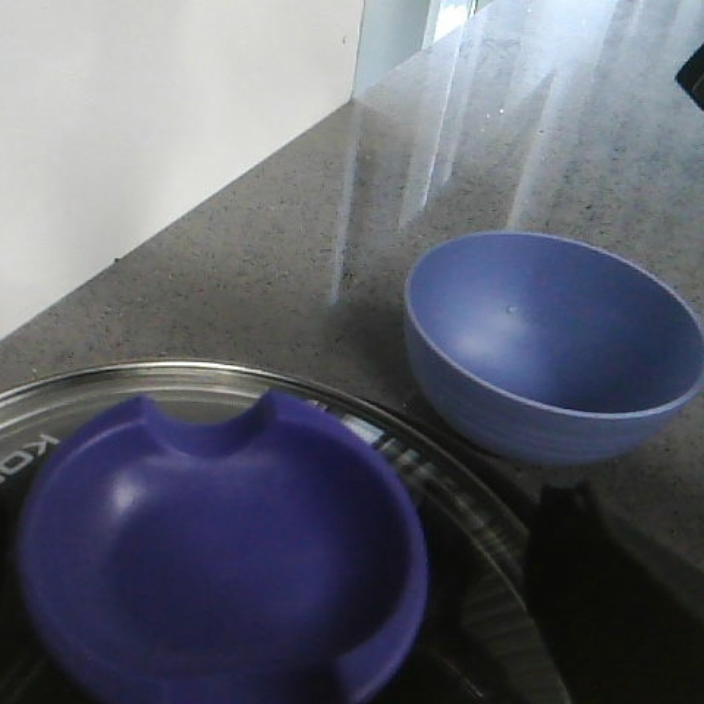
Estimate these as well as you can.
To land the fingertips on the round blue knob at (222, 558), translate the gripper 0.8 centimetres to the left, 0.3 centimetres down and 0.4 centimetres back.
